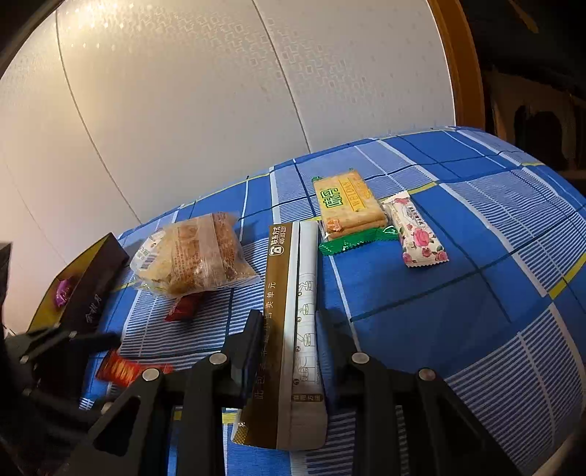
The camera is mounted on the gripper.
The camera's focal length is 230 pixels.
> Please compute the straight-line distance between the spot at pixel column 211, row 150 and the spot at pixel column 387, row 327. Give it in inches. No need to be exact. Reply in plain English.
Between the spot at pixel column 211, row 150 and the spot at pixel column 387, row 327, the distance is 15 inches.
> From where this photo was taken, how far away is the spot at pixel column 321, row 395? Give it in inches. No need to be exact. Reply in plain English.
By my estimate, the spot at pixel column 321, row 395 is 4 inches from the camera.
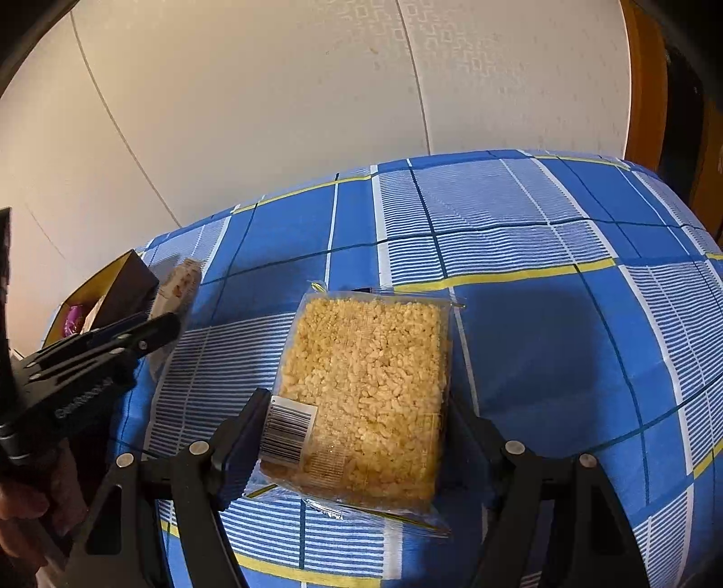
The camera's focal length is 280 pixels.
> Please compute the straight-line distance between the spot at pixel column 481, row 107 and the spot at pixel column 432, row 315. Give it in inches. No need to be exact. Reply in plain English.
Between the spot at pixel column 481, row 107 and the spot at pixel column 432, row 315, the distance is 12 inches.
> From where this photo was taken, how far away is the spot at pixel column 411, row 397? Give it in inches. No need to be exact. Reply in plain English.
By my estimate, the spot at pixel column 411, row 397 is 4 inches from the camera.
